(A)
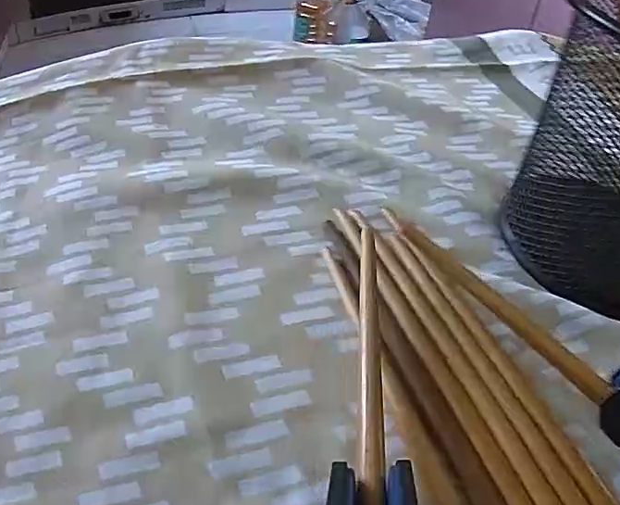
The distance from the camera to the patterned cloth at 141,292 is 173 mm.
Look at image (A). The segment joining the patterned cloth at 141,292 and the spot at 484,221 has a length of 129 mm.
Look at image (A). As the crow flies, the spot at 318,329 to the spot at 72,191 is 110 mm.
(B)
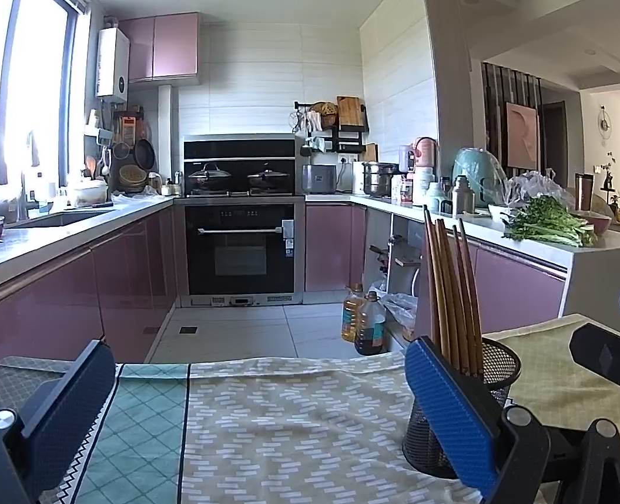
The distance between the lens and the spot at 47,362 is 356 mm.
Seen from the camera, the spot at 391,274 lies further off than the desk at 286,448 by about 1654 mm.
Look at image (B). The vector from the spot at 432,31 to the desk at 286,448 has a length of 2148 mm.
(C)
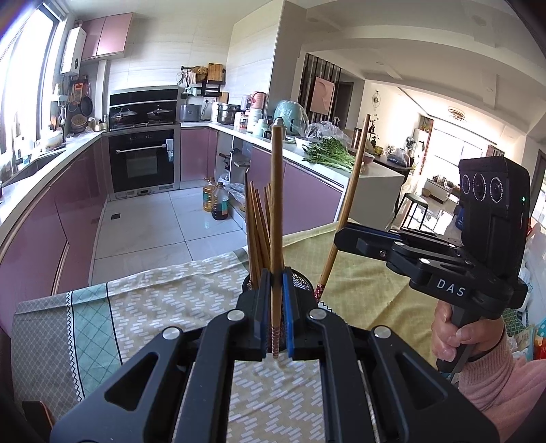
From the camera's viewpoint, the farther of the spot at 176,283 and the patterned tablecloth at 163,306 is the spot at 176,283.
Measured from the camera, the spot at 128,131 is 1626 mm away.
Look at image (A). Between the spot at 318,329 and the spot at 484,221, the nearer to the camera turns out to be the spot at 318,329.
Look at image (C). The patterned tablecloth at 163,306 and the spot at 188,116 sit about 2313 mm from each other.
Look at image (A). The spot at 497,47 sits 340 mm from the camera.
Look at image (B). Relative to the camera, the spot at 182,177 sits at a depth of 2665 mm.
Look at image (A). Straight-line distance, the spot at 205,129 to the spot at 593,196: 158 mm.
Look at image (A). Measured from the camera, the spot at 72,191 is 204 mm away.
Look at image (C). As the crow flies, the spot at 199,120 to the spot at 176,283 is 2332 mm.
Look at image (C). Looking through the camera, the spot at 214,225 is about 1804 mm away.
